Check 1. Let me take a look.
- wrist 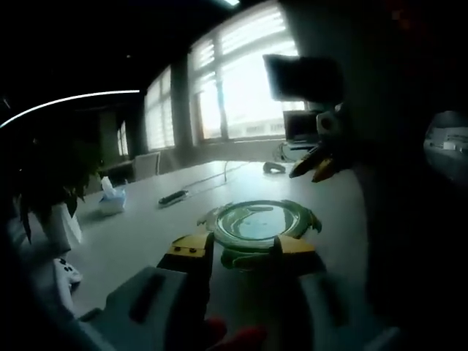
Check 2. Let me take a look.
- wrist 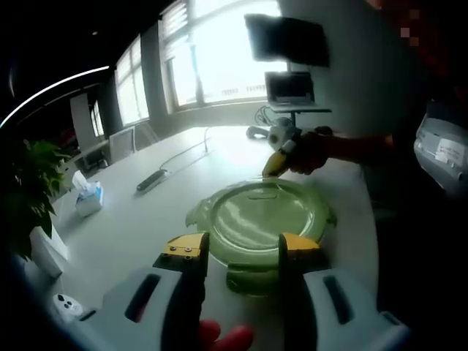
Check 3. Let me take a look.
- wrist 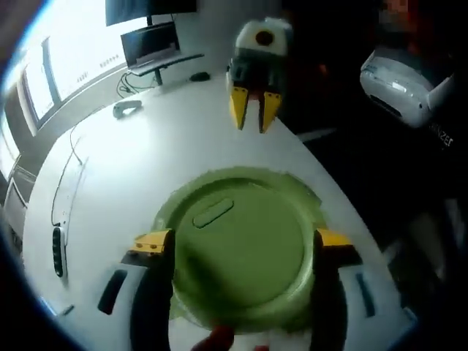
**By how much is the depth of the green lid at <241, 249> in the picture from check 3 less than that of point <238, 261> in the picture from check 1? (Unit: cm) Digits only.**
3.1

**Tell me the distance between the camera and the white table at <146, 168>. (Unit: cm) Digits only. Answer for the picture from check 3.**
27.4

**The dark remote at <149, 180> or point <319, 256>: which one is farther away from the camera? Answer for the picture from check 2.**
dark remote at <149, 180>

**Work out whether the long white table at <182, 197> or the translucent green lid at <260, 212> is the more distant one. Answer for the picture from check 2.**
long white table

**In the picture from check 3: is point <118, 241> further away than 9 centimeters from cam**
yes

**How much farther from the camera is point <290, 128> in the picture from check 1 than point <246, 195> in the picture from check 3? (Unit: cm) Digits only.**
93.1

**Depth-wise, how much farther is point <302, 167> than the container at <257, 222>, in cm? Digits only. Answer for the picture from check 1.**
6.6

